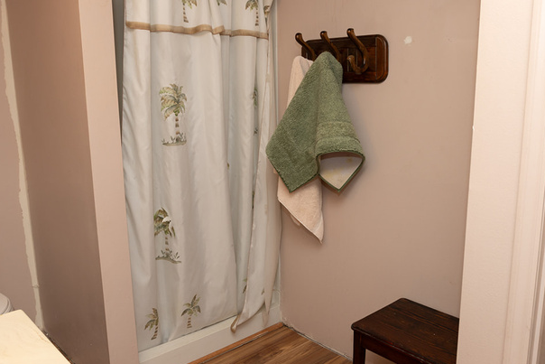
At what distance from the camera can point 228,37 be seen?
2.21 meters

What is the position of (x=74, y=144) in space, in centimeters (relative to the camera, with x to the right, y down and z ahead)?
(-77, -14, 190)

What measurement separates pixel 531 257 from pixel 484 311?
0.62ft

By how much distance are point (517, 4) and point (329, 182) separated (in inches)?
46.7

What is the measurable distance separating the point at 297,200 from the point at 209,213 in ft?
1.37

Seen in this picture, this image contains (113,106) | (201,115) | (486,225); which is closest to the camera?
(486,225)

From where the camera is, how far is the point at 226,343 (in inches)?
94.5

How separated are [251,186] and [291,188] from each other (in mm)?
307

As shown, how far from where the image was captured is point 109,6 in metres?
1.77

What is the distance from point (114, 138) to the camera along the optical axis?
1.84m

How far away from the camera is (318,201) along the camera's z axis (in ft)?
7.16

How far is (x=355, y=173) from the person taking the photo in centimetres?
201

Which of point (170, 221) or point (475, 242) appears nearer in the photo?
point (475, 242)

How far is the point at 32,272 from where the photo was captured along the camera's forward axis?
2565 mm

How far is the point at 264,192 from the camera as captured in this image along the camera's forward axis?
2363 mm

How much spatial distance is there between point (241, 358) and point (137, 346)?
1.69 ft

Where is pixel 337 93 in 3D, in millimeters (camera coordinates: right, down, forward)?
(266, -359, 1909)

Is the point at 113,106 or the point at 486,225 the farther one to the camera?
the point at 113,106

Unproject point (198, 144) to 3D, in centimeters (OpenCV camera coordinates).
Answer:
(-33, -17, 217)

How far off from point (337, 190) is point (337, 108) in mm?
368

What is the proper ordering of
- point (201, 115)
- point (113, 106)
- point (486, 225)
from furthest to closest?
1. point (201, 115)
2. point (113, 106)
3. point (486, 225)

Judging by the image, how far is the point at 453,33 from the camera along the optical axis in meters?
1.63

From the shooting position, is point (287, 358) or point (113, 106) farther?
point (287, 358)
